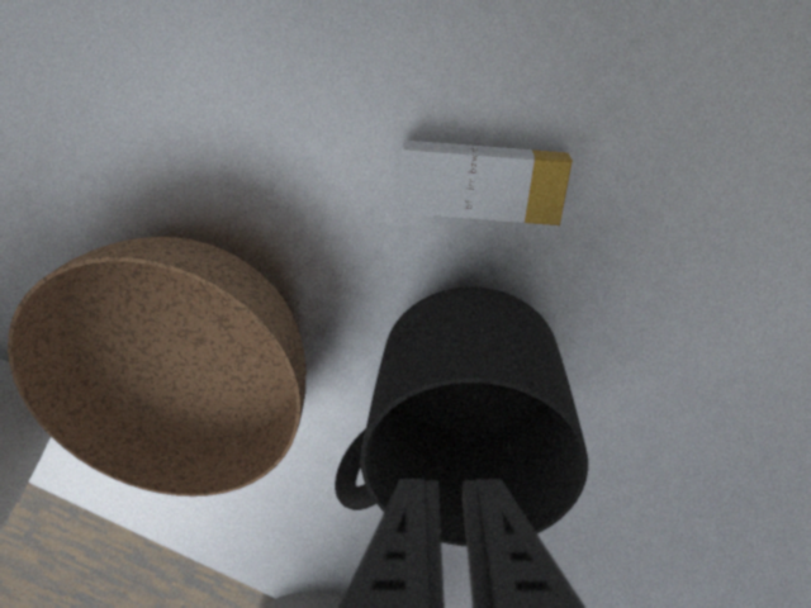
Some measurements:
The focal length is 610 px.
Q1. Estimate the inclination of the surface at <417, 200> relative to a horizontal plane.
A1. 0 degrees

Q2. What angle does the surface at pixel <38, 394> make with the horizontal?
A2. 87 degrees

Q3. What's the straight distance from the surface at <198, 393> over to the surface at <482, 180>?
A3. 17.3 cm

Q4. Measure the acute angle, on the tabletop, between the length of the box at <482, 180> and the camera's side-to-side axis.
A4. 3 degrees

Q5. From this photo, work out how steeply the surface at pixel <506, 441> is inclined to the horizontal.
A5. 88 degrees

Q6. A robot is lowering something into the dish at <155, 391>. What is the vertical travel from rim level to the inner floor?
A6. 3.2 cm

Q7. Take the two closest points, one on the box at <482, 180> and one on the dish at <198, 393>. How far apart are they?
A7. 6.5 cm

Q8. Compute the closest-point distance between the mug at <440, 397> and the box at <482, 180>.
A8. 3.5 cm

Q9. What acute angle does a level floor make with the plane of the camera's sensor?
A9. 30 degrees

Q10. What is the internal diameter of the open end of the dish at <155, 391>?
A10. 12.2 cm

